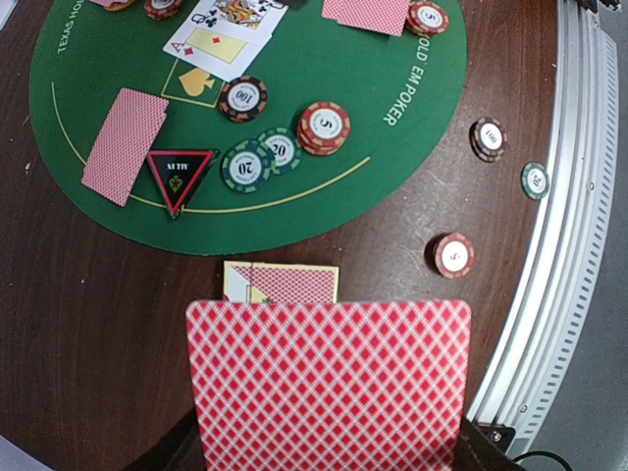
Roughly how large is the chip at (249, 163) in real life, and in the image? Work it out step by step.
True size: about 4.5 cm
Opposite edges: (230, 187), (265, 145)
Size in the image = sqrt((265 - 230)^2 + (187 - 145)^2) = 55 px
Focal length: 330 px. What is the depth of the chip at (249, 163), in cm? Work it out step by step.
Depth = focal length * true size / size in the image = 330 * 4.5 / 55 = 27.0 cm
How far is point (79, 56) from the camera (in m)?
0.242
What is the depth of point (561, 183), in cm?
30.0
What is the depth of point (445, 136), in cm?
28.5
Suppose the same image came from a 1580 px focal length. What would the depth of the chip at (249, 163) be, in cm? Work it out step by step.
Depth = focal length * true size / size in the image = 1580 * 4.5 / 55 = 129.3 cm
